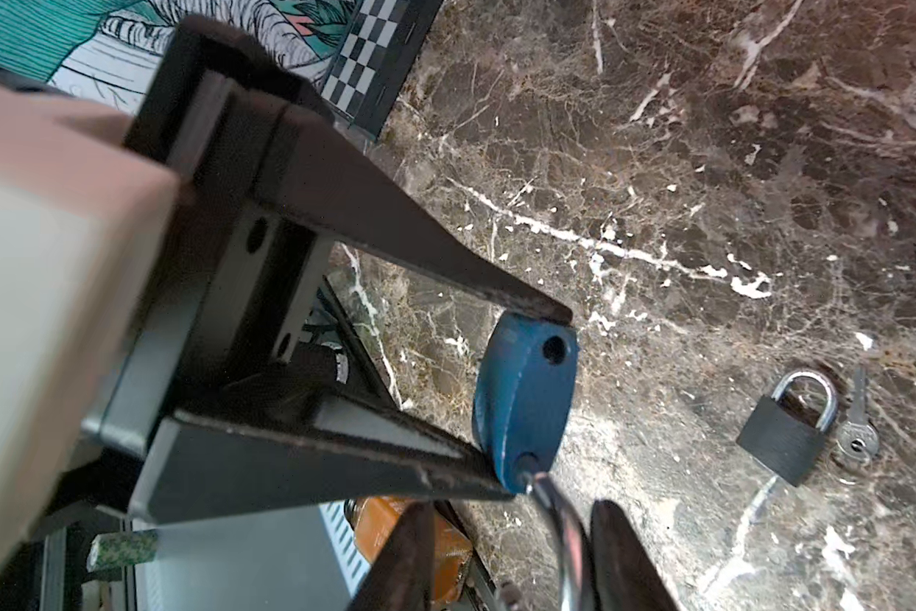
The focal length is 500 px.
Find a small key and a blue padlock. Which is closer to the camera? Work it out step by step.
Small key: at (857, 438), depth: about 23.1 cm
Blue padlock: at (523, 398), depth: about 11.7 cm
Compare the depths: 11.7 < 23.1
Closer to the camera: blue padlock
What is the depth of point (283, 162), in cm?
10.1
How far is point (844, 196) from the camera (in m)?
0.261
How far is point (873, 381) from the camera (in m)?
0.234
